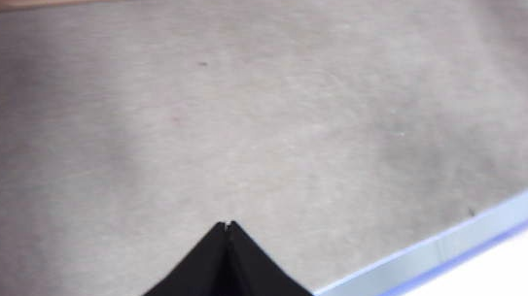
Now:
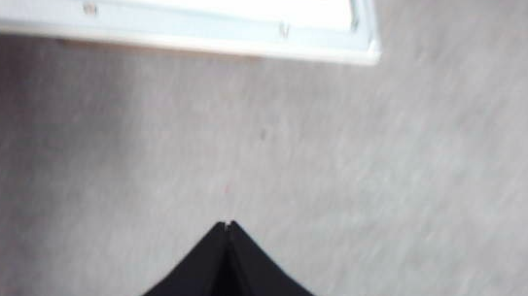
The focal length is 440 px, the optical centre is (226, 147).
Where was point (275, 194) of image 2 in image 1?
[228, 119]
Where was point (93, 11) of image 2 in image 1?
out of view
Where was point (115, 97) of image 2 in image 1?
[44, 53]
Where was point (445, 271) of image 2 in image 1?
[425, 165]
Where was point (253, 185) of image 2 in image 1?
[203, 114]
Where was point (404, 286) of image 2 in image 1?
[381, 186]
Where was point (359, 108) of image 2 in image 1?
[301, 24]
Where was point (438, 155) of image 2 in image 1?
[395, 56]
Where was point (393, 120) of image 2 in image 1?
[340, 30]
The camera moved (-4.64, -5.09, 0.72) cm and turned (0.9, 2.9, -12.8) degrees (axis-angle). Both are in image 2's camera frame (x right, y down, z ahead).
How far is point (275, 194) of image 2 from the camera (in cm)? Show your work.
In image 1: (228, 119)
Lens distortion: small
With the camera's turn undone = (228, 119) rotated by (-0.9, -2.9, 12.8) degrees = (211, 125)
Shift in y = 125 - 194 = -69 px
Pixels from centre = 125 - 147 = -22 px
Depth = (focal length * move down - pixels from centre * move ahead) / shift = (440 * (-5.09) - (-22) * 0.72) / (-69) = (-2239.6 - (-15.84)) / (-69) = -2223.76 / (-69) = 32.2 cm
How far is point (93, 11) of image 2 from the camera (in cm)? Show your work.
In image 1: out of view, so can't triangulate
Estimated depth ≈ 22.6 cm
